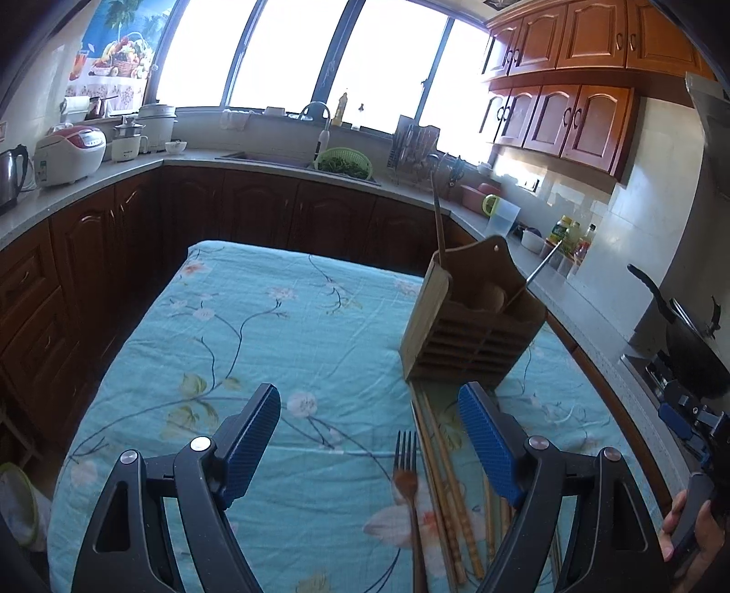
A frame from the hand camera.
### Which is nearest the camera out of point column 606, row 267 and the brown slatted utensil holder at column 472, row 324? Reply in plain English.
Should be the brown slatted utensil holder at column 472, row 324.

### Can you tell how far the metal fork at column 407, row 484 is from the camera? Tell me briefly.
Somewhere near 22.1 centimetres.

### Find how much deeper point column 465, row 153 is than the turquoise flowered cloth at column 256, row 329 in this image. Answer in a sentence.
The gap is 137.5 centimetres.

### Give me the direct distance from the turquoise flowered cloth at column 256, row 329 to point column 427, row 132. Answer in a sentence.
It comes to 153.6 centimetres.

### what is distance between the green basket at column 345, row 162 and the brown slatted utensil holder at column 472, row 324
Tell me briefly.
Best guess: 132.7 centimetres.

